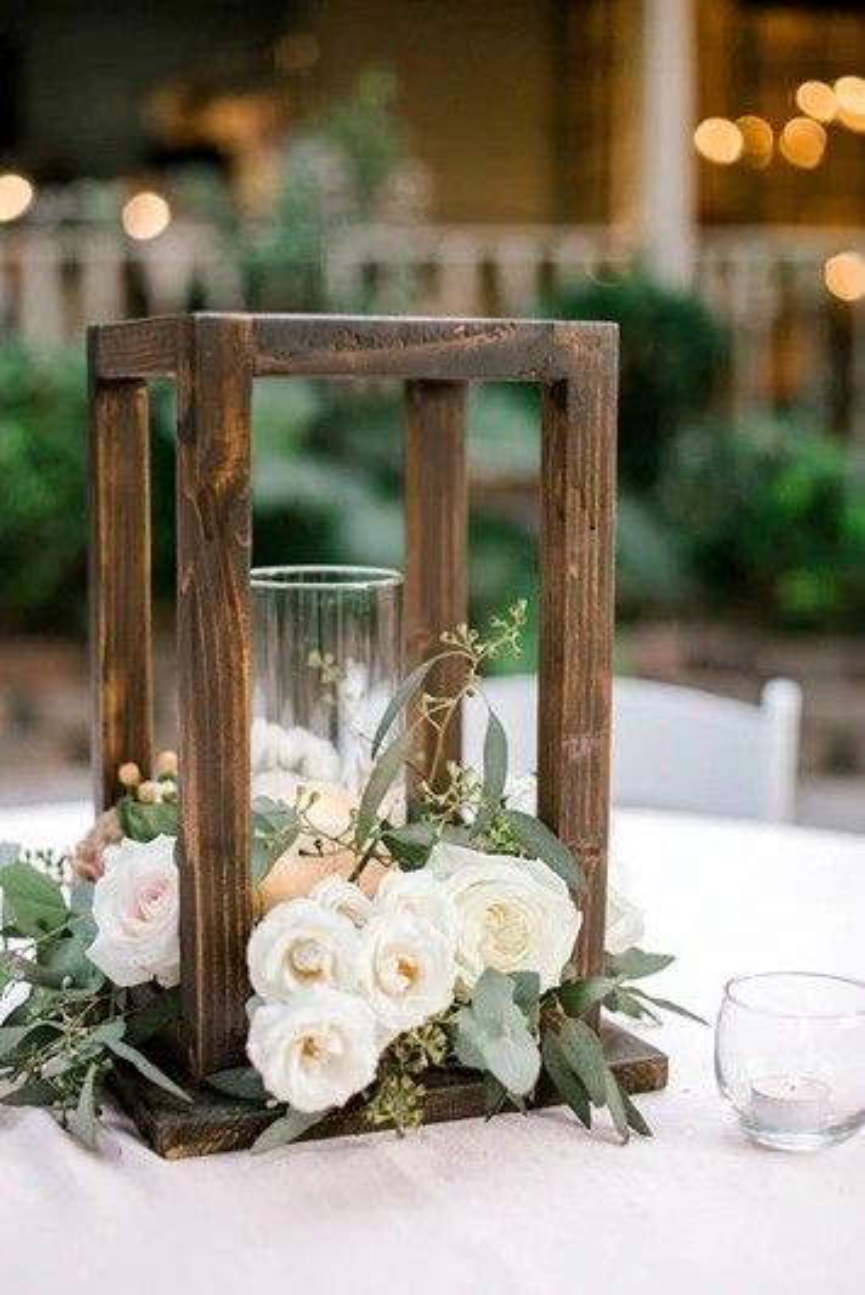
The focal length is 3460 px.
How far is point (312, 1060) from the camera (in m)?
1.540
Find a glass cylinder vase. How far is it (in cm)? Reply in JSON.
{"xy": [321, 671], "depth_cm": 179.0}
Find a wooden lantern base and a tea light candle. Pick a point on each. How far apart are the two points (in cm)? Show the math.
Wooden lantern base: pixel (438, 1106), depth ≈ 162.2 cm
Tea light candle: pixel (790, 1101), depth ≈ 160.2 cm
Offset in the image plane ≈ 16.3 cm
Depth offset = 162.2 - 160.2 = 2.0 cm
Distance = √(offset in the image plane² + depth offset²) = √(16.3² + 2.0²) = 16.4 cm
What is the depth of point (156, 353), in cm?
162.6
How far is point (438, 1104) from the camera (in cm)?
162.2
